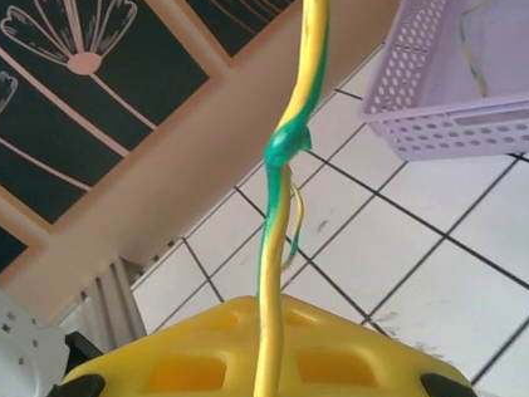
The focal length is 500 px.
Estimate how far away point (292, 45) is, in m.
0.76
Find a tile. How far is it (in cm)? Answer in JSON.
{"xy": [455, 310], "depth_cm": 38.7}
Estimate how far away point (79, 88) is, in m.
0.66
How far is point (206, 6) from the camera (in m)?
0.69
